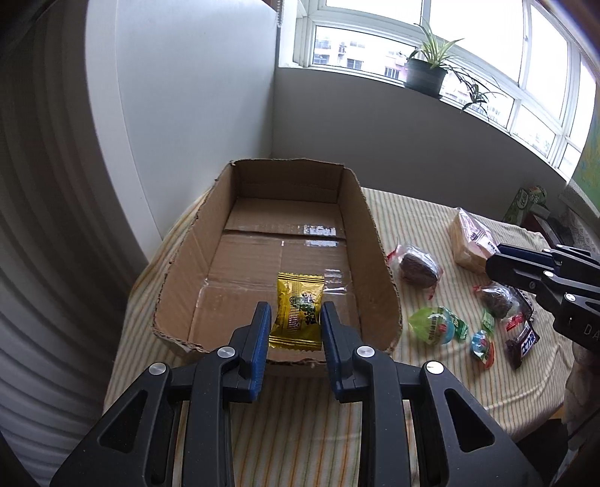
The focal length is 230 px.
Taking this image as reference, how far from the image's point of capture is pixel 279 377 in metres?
0.163

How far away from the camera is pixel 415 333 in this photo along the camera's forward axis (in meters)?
0.186

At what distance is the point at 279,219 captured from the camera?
296 mm

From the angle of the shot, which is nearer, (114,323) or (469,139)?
(114,323)

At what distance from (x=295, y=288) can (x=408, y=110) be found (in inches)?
29.50

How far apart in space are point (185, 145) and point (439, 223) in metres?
0.401

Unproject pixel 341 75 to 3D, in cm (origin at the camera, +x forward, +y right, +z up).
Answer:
(54.5, 13.8, 52.8)

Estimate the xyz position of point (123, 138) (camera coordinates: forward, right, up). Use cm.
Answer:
(14.0, -14.8, 9.5)

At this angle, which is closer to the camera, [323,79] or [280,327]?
[280,327]

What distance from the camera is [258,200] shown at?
1.059 ft

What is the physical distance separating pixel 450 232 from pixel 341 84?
0.551 meters

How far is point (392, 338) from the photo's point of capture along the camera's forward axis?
13.7 cm

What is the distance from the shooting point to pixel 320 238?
0.277 metres

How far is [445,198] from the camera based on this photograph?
2.534 feet

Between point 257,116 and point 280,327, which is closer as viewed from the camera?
point 280,327

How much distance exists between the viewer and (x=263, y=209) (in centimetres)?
30.9

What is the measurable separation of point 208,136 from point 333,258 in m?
0.266

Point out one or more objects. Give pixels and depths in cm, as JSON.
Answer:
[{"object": "open cardboard box", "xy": [375, 239], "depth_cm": 20.0}, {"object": "potted plant", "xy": [425, 73], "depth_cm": 48.3}, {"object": "yellow candy packet", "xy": [297, 311], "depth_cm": 11.3}, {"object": "green round candy", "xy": [431, 324], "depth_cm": 18.4}, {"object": "bagged bread slice", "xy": [470, 239], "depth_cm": 25.0}]
